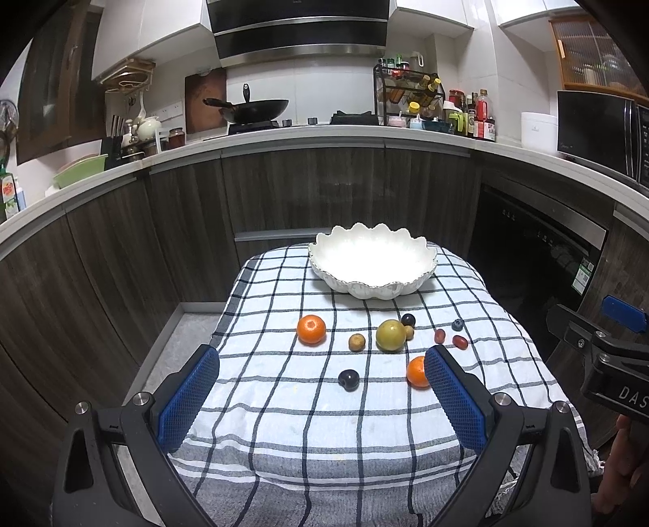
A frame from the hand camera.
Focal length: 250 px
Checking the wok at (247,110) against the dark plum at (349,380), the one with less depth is the dark plum.
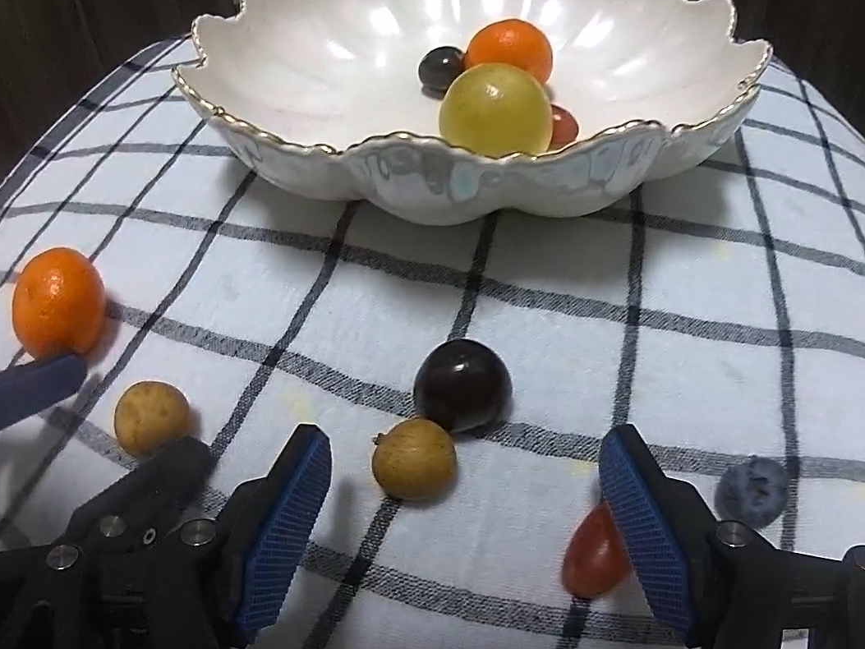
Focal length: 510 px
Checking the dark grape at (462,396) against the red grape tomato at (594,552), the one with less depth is the red grape tomato.
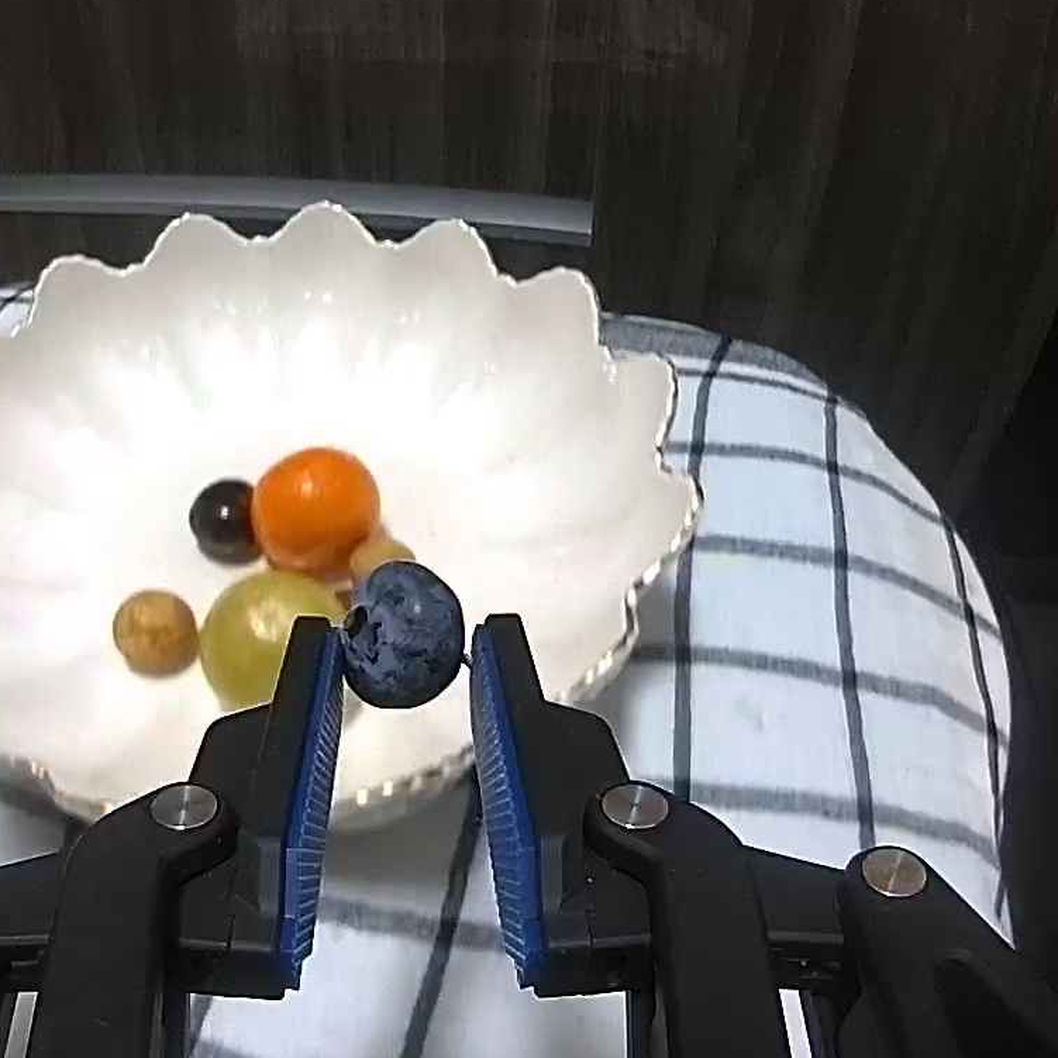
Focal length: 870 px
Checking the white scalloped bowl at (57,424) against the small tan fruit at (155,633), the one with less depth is the small tan fruit.
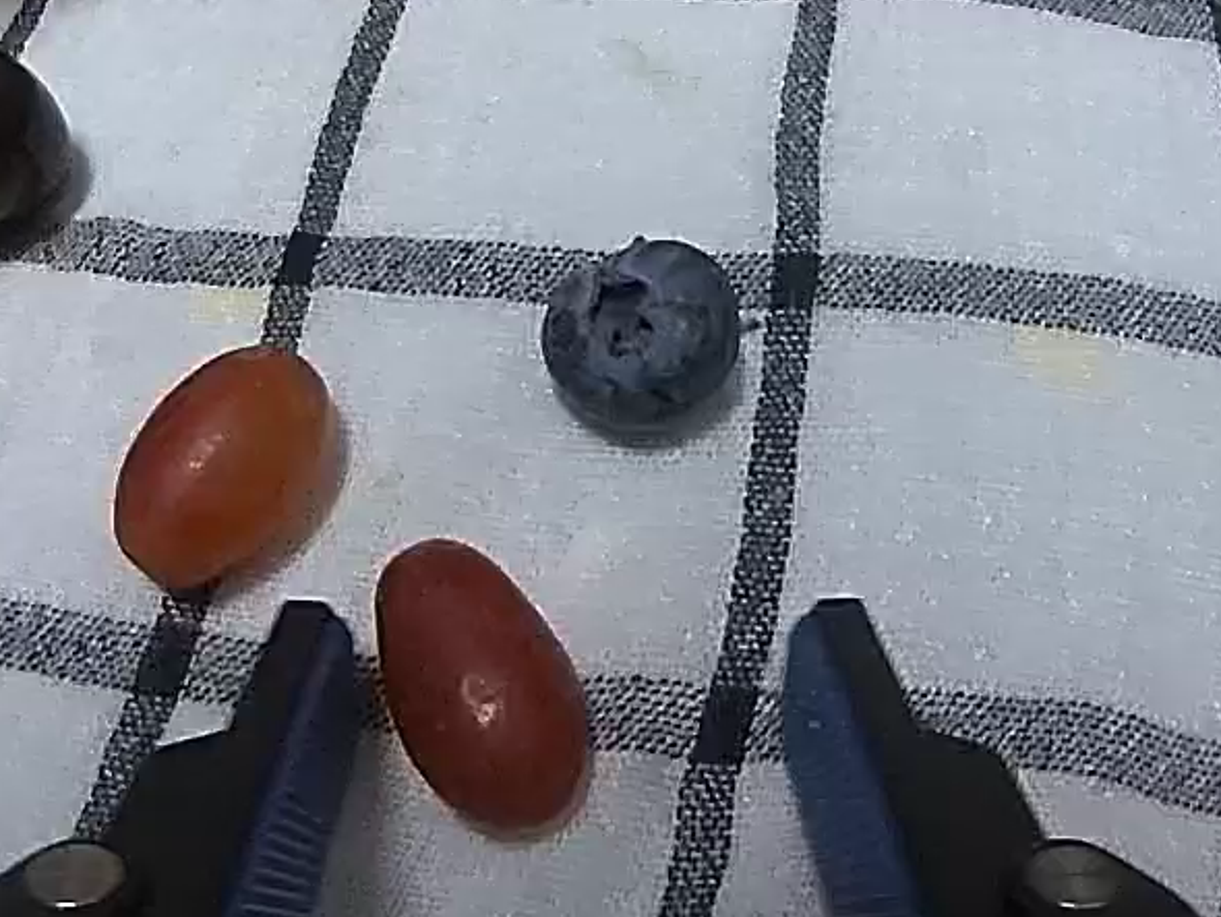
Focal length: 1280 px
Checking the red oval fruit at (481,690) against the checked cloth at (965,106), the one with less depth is the red oval fruit.
